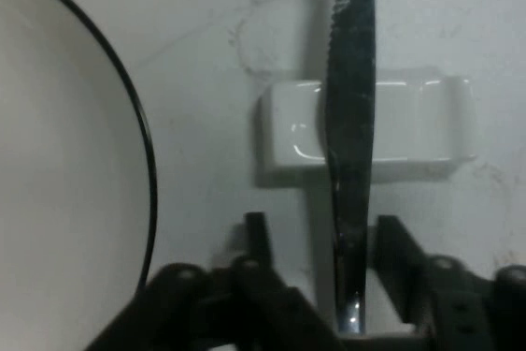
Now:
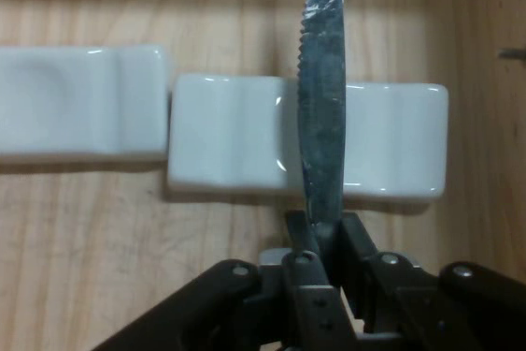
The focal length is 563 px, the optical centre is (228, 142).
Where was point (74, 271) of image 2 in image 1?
out of view
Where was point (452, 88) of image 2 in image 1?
out of view
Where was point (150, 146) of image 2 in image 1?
out of view
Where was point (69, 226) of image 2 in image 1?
out of view
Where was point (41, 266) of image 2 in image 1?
out of view
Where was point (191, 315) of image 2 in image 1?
on the gripper
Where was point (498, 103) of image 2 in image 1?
out of view
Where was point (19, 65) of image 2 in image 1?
out of view
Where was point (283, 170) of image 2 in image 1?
out of view
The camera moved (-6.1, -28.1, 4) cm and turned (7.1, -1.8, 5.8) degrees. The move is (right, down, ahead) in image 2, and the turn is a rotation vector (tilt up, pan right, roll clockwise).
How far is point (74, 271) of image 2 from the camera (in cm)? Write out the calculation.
In image 1: out of view, so can't triangulate
Depth ≈ 21.8 cm
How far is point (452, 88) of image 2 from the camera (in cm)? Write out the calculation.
In image 1: out of view, so can't triangulate
Depth ≈ 23.4 cm
